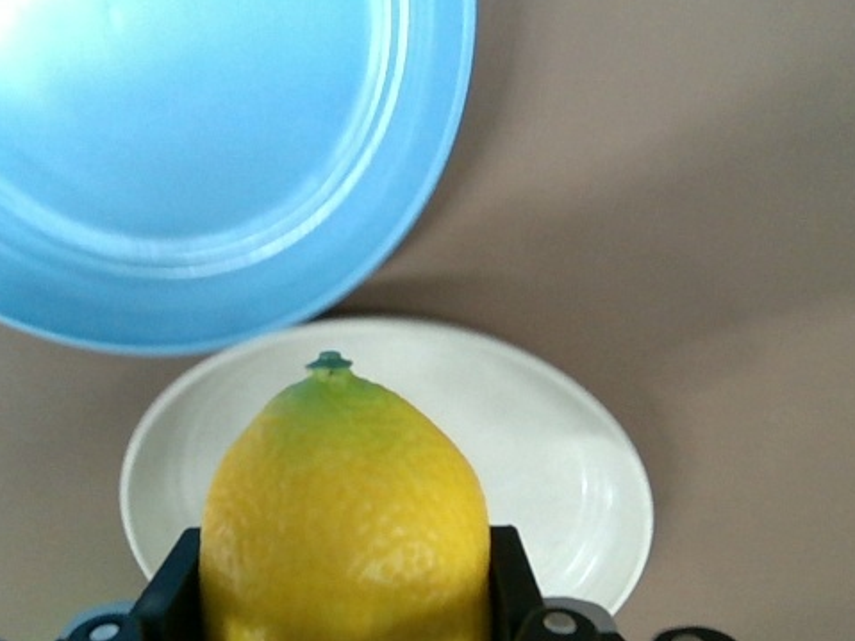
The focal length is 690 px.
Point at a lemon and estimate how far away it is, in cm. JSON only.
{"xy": [343, 565], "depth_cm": 11.6}
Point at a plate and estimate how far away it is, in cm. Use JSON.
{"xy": [557, 466], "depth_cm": 25.4}
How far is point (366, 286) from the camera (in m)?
0.23
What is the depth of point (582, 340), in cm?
23.9
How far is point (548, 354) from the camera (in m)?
0.24
